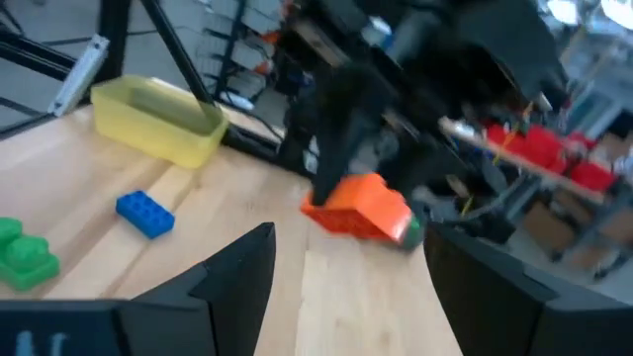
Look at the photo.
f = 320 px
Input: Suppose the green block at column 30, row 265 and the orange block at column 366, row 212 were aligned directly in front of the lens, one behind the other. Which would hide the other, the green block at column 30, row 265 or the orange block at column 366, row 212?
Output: the orange block
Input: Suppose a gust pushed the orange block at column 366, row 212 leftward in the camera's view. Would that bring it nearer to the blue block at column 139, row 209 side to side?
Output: yes
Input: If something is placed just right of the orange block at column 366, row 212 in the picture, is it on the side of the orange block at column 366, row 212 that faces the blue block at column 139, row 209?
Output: no
